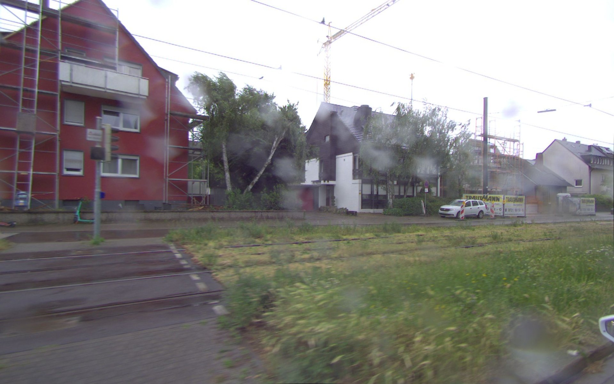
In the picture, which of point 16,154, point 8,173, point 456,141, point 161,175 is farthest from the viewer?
point 456,141

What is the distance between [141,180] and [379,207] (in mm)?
21664

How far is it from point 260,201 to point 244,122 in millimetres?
5402

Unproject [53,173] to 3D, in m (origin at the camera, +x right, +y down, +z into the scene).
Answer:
(-13.86, -1.08, 17.09)

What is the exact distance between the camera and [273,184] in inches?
831

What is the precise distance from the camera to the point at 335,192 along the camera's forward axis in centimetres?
3395

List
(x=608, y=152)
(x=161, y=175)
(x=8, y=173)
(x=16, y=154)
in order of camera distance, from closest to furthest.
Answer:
(x=16, y=154)
(x=8, y=173)
(x=161, y=175)
(x=608, y=152)

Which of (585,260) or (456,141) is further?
(456,141)

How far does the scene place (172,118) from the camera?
2057 centimetres

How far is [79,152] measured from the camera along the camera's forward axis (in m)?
17.8

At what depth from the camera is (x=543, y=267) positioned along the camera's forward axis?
5378 millimetres

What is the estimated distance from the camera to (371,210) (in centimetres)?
2941

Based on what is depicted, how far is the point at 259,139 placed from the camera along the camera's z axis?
2069 centimetres

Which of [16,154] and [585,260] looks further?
[16,154]

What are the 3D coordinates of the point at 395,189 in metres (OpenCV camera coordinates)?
(9.00, -0.48, 33.06)

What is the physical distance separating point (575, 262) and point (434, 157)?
23.3 meters

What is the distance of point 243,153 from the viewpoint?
75.9 ft

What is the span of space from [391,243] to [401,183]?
24669mm

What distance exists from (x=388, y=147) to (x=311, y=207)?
906cm

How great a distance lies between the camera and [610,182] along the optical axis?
49772 millimetres

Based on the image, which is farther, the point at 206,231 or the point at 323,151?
the point at 323,151

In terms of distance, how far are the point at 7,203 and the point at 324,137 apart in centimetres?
2641

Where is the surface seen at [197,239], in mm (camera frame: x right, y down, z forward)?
(-3447, 1330, 9672)
